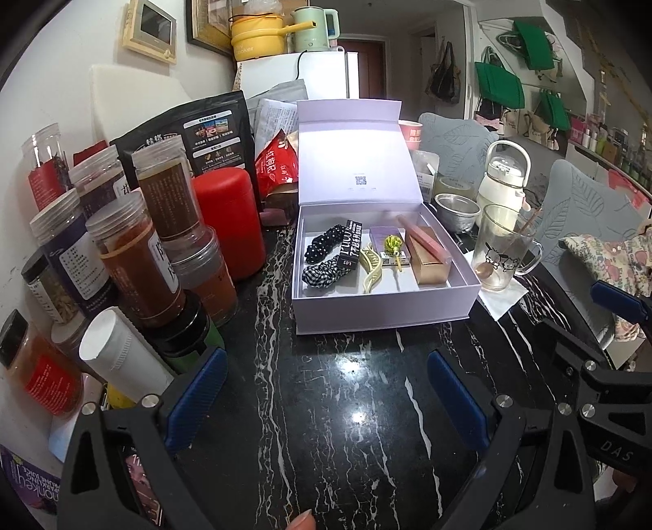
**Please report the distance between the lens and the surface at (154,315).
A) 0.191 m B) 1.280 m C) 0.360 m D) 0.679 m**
A) 0.191 m

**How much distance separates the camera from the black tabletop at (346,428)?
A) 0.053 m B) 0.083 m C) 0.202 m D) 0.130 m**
C) 0.202 m

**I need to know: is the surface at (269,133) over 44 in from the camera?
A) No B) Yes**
A) No

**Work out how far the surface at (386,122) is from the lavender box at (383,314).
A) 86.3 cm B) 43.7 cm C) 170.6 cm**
B) 43.7 cm

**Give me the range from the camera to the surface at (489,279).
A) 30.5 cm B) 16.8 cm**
A) 30.5 cm

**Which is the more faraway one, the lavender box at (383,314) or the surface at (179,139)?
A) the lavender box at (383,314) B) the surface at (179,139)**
A) the lavender box at (383,314)

